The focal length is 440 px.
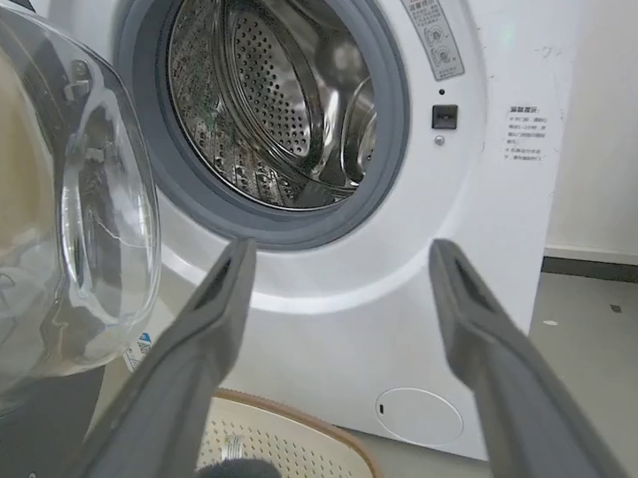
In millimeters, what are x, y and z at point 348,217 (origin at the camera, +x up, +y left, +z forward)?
(24, -32, 471)

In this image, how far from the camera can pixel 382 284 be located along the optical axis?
493 millimetres

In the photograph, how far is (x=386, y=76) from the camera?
1.256ft

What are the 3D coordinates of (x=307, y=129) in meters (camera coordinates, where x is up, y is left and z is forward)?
(0.214, 0.023, 0.849)

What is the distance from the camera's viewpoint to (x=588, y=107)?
76.3cm

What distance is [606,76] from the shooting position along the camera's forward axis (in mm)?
731

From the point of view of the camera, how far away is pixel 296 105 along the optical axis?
833 mm

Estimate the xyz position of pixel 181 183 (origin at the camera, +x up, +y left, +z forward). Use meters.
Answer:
(0.070, 0.171, 0.549)

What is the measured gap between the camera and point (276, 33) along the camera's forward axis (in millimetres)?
782

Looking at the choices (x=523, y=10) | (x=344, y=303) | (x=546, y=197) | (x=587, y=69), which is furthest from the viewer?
(x=587, y=69)

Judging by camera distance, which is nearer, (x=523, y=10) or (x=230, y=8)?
(x=523, y=10)

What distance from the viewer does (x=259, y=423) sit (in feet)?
1.802

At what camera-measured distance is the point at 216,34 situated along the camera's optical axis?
0.798 metres

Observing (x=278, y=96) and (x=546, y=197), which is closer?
(x=546, y=197)

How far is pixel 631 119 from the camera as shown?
74.6 cm

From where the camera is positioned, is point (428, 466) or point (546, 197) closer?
point (546, 197)

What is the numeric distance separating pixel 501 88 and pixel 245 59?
608 mm

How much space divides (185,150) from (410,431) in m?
0.483

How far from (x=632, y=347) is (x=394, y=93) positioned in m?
0.685

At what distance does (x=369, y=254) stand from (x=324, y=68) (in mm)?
441

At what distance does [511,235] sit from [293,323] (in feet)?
0.944

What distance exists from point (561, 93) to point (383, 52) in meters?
0.149

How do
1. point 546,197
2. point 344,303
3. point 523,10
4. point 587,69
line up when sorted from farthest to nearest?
point 587,69
point 344,303
point 546,197
point 523,10
